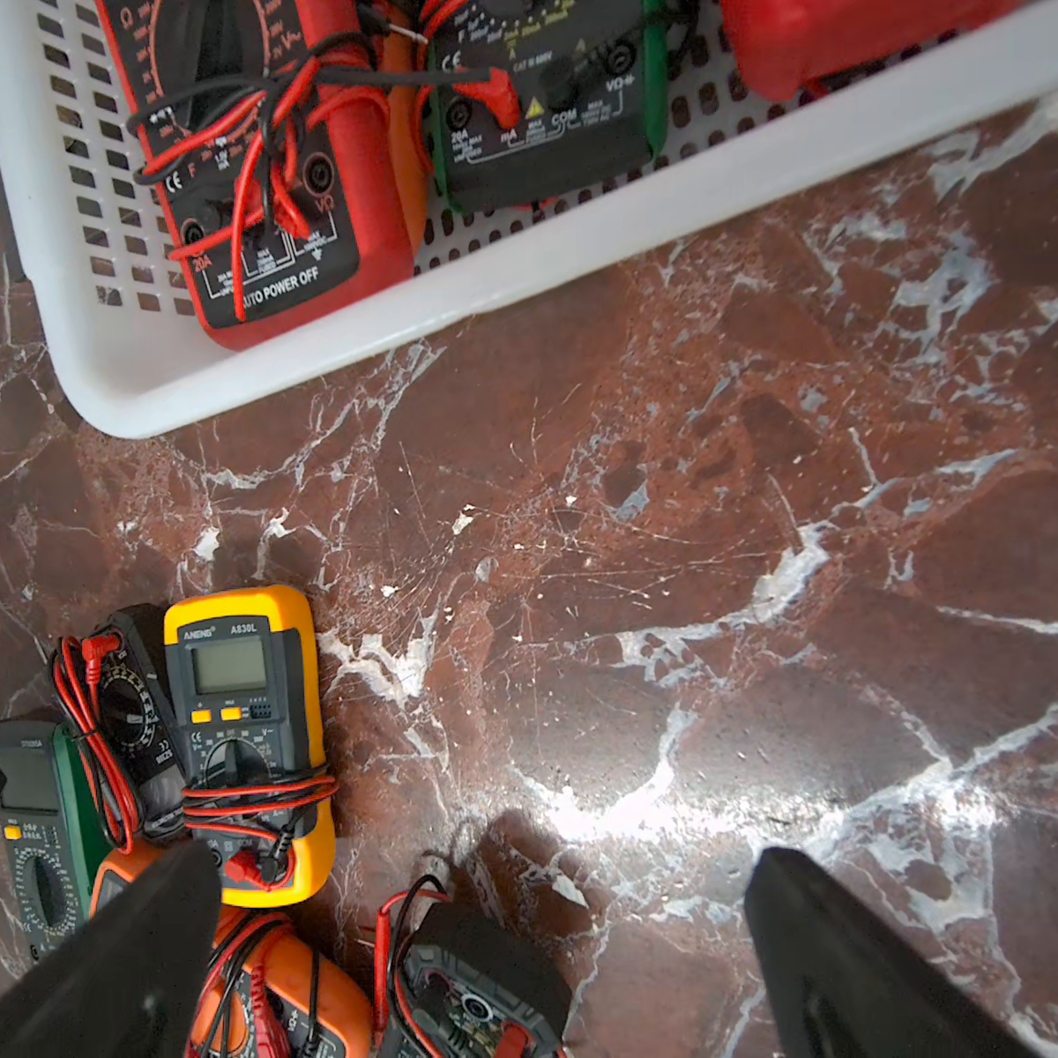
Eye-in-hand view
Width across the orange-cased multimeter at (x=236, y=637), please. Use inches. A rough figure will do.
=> 3 inches
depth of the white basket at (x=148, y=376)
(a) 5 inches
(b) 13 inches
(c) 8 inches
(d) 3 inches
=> c
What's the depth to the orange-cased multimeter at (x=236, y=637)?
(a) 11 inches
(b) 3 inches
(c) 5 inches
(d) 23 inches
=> a
